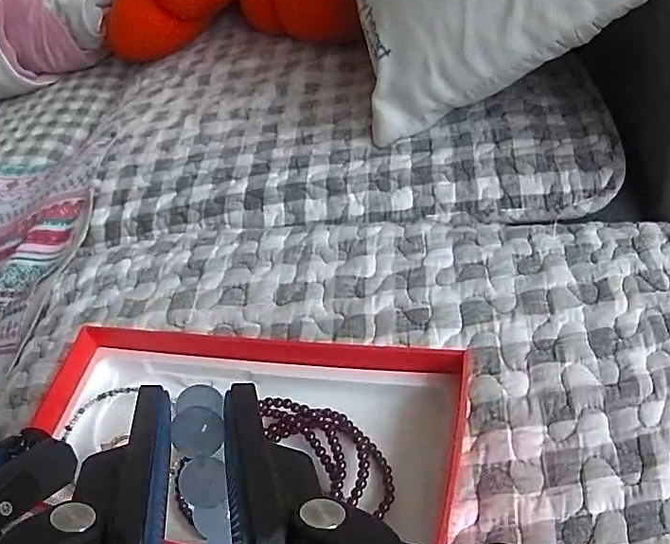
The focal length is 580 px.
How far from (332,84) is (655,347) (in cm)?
38.4

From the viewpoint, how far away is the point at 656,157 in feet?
1.113

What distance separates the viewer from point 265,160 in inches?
17.94

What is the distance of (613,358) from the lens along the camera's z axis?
26.2 cm

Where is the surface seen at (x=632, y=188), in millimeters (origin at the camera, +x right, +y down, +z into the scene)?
(213, -55, 368)

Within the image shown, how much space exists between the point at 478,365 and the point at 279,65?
43.4 centimetres

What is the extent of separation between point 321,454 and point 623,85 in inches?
13.41

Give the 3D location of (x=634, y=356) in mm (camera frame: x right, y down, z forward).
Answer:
(149, 41, 257)

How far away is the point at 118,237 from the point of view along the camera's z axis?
1.457ft

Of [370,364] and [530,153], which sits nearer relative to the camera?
[370,364]

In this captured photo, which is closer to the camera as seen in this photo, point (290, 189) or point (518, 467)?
point (518, 467)

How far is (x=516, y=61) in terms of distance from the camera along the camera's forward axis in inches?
14.20

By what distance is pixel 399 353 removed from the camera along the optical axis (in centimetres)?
22.1

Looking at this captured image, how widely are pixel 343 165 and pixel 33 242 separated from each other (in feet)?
0.895

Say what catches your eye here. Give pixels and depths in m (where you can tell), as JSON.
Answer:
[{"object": "box", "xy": [273, 344], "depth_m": 0.236}, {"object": "pale blue bead bracelet", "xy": [195, 431]}]

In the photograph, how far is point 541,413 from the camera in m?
0.249

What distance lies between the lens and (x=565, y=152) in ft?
1.286

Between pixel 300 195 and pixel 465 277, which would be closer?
pixel 465 277
